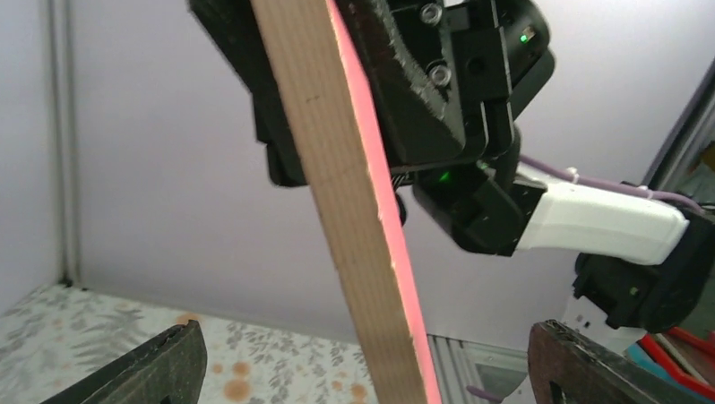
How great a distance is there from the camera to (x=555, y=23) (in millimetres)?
576

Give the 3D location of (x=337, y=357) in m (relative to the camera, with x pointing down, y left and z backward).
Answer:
(0.287, 0.037, -0.711)

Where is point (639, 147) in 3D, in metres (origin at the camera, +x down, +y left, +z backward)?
(-0.093, -0.481, -0.656)

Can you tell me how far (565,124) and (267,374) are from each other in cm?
64.6

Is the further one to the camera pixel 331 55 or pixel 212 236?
pixel 212 236

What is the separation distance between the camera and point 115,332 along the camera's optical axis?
638mm

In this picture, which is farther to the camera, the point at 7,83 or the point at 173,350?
the point at 7,83

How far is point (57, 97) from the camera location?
0.61 m

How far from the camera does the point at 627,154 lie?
66.1 cm

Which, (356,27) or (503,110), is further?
(503,110)

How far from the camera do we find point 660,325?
0.35m

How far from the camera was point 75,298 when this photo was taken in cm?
68.2

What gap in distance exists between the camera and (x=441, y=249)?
0.74 m

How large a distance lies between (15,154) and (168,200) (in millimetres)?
221

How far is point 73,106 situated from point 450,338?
0.83 meters

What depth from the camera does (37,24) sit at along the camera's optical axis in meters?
0.56

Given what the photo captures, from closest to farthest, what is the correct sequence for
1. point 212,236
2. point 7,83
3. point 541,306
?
point 7,83 < point 212,236 < point 541,306

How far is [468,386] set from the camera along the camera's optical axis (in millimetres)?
717

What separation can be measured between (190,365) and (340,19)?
0.272 ft

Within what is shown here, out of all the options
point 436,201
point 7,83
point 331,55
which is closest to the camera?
point 331,55

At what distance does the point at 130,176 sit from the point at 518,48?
67.8 centimetres

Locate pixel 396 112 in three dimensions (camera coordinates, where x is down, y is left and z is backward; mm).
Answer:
(-24, -11, -106)

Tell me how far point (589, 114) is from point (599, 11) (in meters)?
0.15
